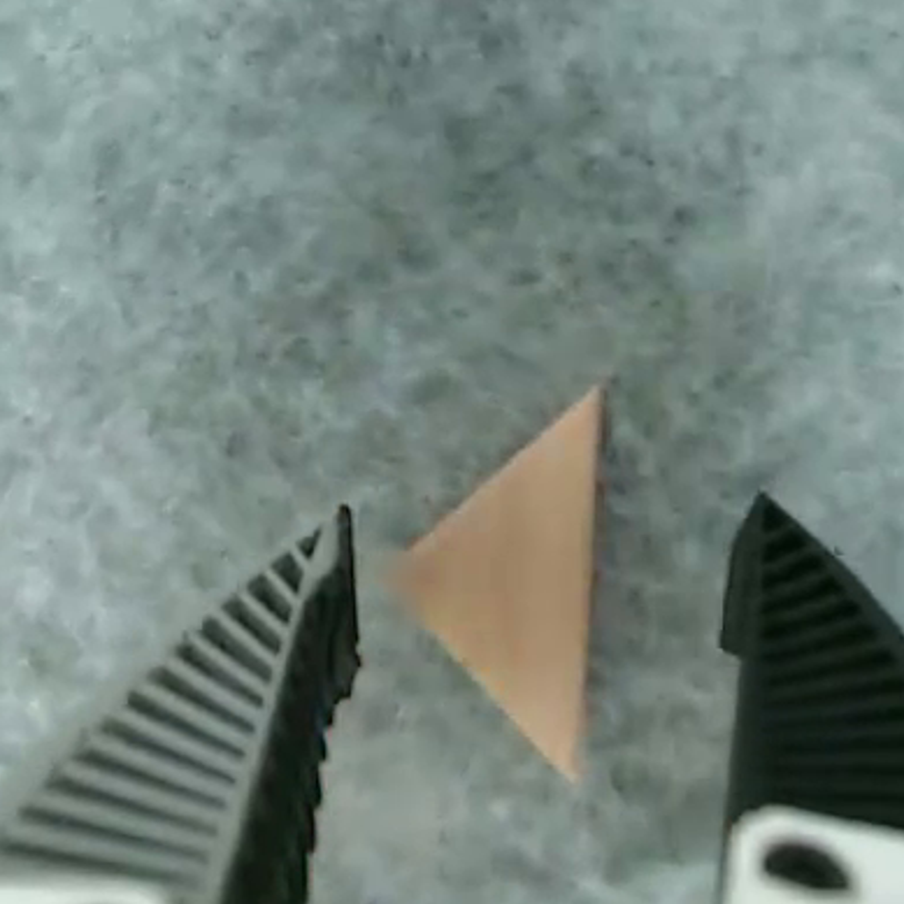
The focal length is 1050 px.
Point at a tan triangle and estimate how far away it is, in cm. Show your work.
Location: (521, 572)
Edges: (389, 571), (591, 583)
Apparent size = √((591 − 389)² + (583 − 571)²) = 202 px
Physical size ≈ 2.6 cm
Distance from the camera = focal length × physical size / apparent size = 1050 × 2.6 / 202 = 13.5 cm
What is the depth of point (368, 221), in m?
0.13
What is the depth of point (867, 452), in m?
0.13
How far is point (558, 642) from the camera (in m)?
0.13
